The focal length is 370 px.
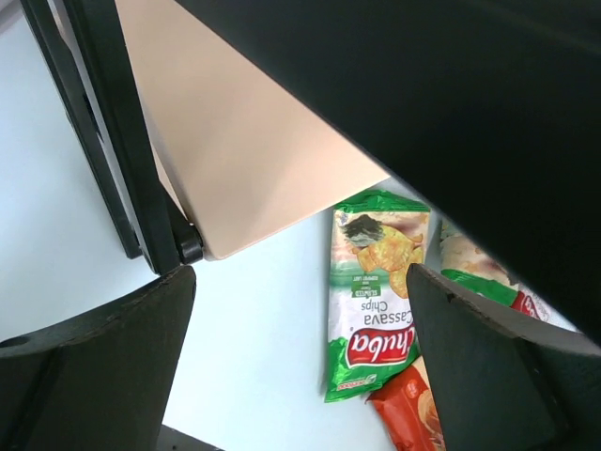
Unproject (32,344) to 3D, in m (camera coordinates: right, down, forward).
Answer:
(-0.055, 0.023, 0.073)

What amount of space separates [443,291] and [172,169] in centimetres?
16.2

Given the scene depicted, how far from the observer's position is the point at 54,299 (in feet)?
1.164

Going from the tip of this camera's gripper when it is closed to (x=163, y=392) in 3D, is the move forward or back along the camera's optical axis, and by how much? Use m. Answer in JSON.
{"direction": "back", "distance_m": 0.032}

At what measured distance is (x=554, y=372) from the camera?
0.063 meters

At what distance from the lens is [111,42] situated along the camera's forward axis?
0.127 meters

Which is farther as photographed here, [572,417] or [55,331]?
[55,331]

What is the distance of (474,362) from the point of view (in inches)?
3.61

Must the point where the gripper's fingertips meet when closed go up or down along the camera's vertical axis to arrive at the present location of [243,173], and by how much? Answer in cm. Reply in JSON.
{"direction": "up", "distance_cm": 5.1}

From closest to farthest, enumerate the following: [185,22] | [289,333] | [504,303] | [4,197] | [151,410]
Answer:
[151,410], [185,22], [4,197], [289,333], [504,303]

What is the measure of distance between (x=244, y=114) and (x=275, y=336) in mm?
326

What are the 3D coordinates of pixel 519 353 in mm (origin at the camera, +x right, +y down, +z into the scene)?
(43, 25, 72)

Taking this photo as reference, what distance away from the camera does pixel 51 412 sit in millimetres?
66

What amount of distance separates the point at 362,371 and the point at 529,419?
1.488ft

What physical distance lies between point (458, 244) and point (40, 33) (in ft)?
1.771

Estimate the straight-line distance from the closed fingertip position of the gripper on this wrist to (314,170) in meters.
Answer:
0.102

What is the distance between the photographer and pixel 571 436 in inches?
2.48

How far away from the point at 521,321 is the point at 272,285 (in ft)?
1.292

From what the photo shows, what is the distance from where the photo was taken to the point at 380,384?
0.524 metres

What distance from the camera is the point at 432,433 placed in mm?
545

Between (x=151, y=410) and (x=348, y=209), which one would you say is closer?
(x=151, y=410)

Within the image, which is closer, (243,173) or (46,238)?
(243,173)

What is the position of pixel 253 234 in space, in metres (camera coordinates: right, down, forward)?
(-0.031, 0.004, 0.226)

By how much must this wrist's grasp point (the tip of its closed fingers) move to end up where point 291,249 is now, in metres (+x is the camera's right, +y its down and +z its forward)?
(-0.014, 0.010, 0.332)

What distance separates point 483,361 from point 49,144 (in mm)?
411

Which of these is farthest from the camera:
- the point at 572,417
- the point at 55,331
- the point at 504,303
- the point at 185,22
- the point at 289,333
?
the point at 504,303

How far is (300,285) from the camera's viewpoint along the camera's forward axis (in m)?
0.488
